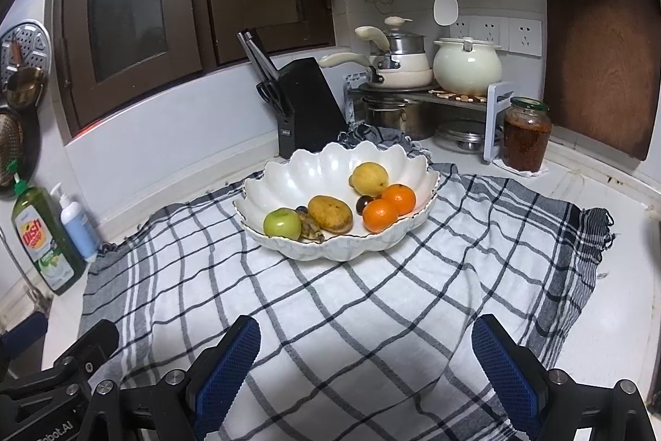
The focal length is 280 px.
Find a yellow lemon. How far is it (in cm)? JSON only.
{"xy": [370, 179], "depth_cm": 42.4}
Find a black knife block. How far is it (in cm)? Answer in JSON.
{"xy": [307, 105], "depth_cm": 57.2}
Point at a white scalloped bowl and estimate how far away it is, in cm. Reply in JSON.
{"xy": [316, 171], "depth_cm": 49.2}
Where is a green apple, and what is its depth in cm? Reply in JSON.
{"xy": [282, 222], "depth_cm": 33.8}
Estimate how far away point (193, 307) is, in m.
0.306
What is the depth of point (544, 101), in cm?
49.1
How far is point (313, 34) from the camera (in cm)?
65.9
